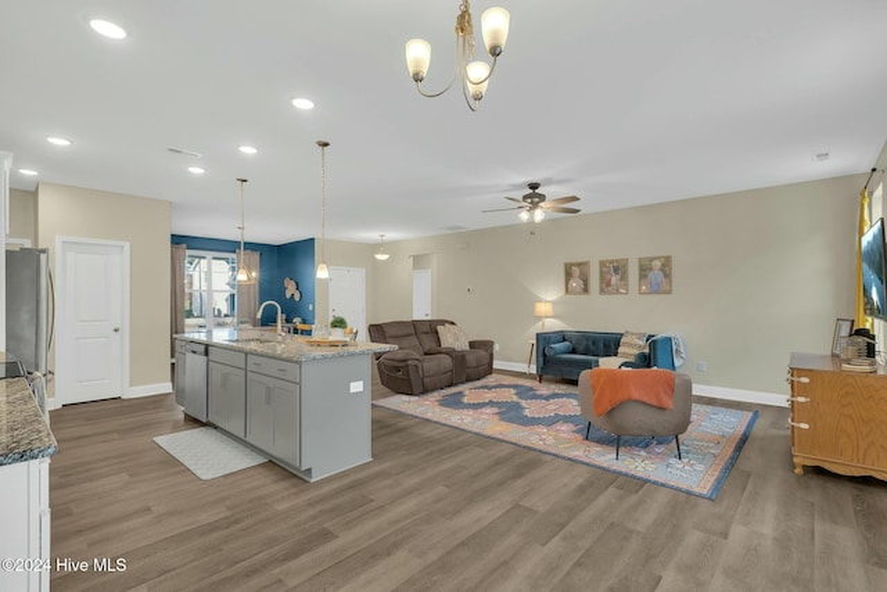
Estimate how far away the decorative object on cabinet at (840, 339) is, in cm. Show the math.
Opposite edges: (845, 318), (839, 356)
Actual size ≈ 37.0 cm
Size in the image = √((845 - 839)² + (356 - 318)²) = 38 px
Focal length ≈ 430 px
Distance = focal length · actual size / size in the image = 430 · 37.0 / 38 = 418.7 cm
